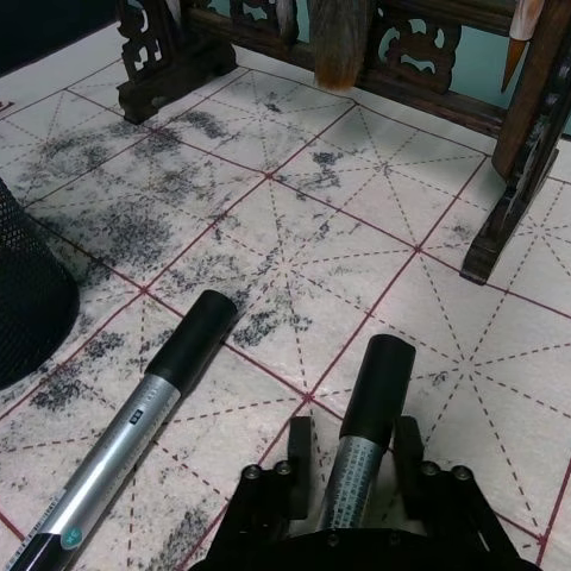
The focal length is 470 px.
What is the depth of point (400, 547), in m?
0.100
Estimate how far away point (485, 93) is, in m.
0.331
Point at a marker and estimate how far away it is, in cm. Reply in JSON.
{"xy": [176, 368], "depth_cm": 18.7}
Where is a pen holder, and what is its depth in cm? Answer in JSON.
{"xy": [16, 296], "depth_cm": 18.4}
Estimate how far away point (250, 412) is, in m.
0.190
